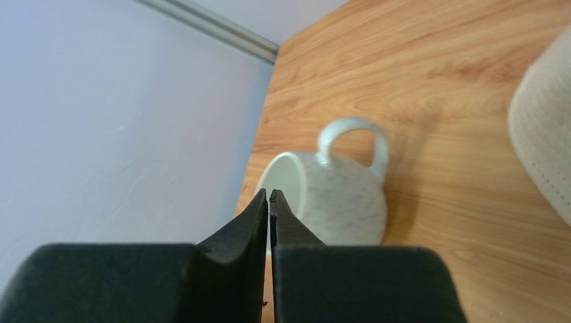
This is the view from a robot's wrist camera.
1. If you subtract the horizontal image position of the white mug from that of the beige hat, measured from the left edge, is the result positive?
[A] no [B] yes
[B] yes
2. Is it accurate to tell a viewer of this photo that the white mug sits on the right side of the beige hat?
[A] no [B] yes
[A] no
